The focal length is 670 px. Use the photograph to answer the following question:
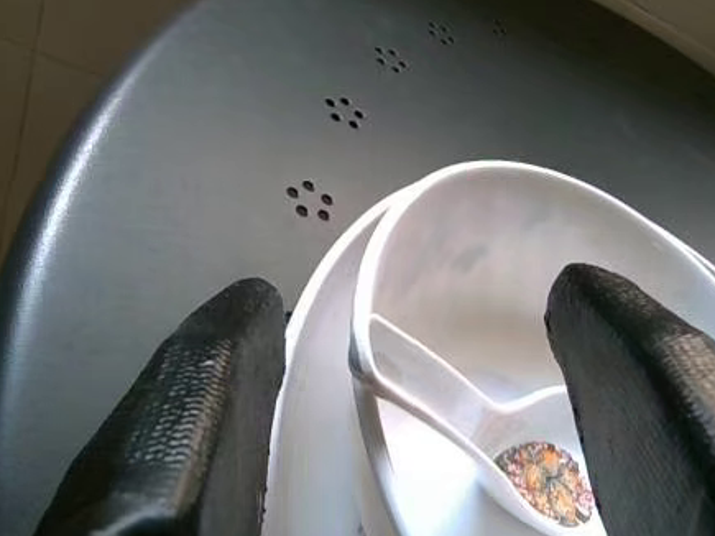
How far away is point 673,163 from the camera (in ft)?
1.175

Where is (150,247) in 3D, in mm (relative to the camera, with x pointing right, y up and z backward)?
(-52, 5, -169)

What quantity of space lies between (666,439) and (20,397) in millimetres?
119

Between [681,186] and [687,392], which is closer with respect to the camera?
[687,392]

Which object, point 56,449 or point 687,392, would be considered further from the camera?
point 56,449

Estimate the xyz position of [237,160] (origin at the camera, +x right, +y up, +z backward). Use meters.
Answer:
(-0.036, 0.033, -0.202)

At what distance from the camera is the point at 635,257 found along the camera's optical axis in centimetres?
17.7

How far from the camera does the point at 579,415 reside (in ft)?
0.310

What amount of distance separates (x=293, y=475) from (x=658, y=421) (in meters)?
0.079

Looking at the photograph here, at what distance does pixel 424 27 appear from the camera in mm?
312

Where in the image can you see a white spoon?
(446,411)

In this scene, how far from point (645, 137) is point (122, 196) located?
29.3cm

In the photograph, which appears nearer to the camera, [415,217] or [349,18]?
[415,217]

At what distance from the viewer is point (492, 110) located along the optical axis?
294mm

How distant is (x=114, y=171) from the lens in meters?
0.179

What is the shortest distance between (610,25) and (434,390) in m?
0.384

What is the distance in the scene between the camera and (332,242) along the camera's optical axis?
19.8cm

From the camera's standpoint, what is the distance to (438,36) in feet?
1.028
